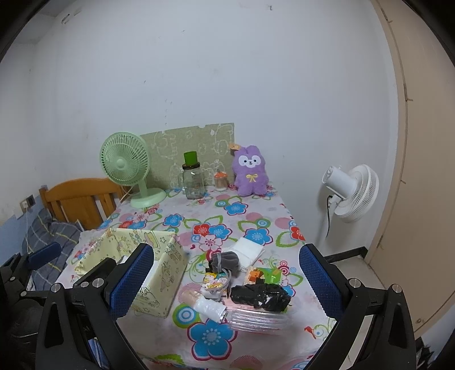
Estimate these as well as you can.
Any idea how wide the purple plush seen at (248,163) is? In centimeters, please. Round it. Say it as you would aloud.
twelve centimetres
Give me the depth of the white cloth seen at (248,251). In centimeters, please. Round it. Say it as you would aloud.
thirty-eight centimetres
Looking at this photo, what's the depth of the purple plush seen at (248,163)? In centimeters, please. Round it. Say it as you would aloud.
sixty-nine centimetres
